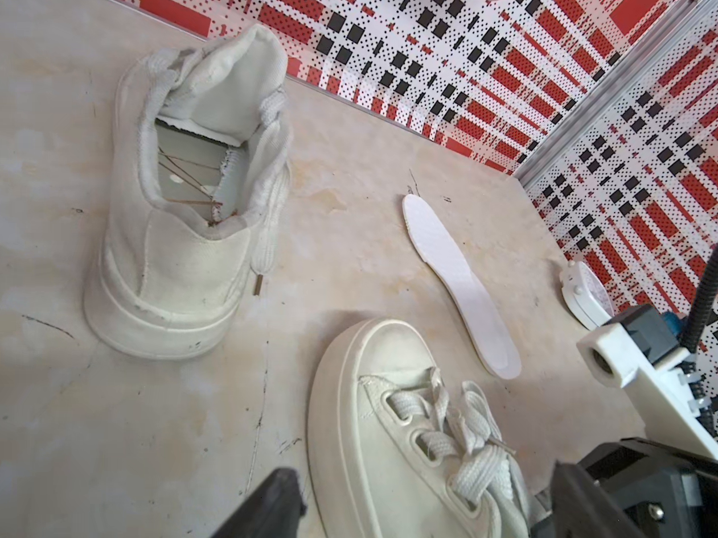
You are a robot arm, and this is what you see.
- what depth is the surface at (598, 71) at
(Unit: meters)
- 0.664 meters.
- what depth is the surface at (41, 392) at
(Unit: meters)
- 0.213 meters.
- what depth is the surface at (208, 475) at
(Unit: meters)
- 0.223 meters.
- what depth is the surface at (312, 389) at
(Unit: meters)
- 0.273 meters.
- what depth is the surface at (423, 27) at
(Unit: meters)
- 0.553 meters.
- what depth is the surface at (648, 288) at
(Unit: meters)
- 0.609 meters.
